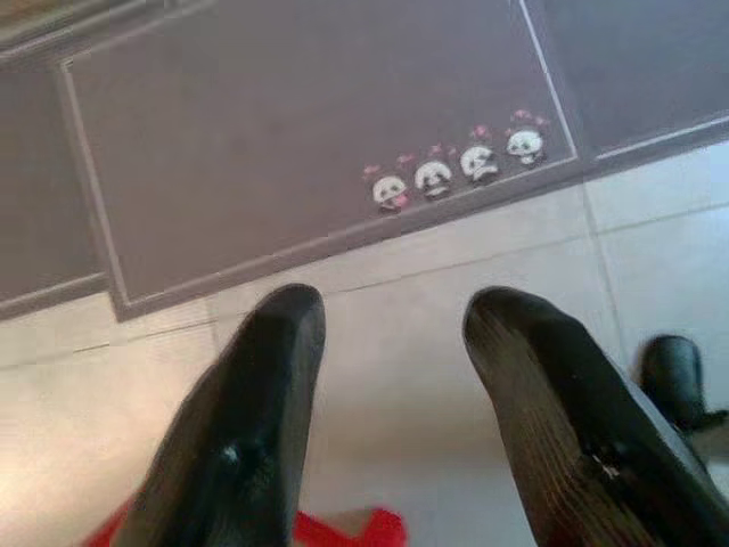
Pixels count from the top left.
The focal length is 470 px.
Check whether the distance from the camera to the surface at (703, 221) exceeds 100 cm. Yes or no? no
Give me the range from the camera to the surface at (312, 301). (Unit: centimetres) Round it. about 9 cm
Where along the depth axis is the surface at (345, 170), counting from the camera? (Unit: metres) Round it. about 0.65 m
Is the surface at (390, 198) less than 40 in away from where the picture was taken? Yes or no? yes
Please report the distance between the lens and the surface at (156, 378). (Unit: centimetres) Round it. about 72 cm
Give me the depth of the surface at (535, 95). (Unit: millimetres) about 615 mm
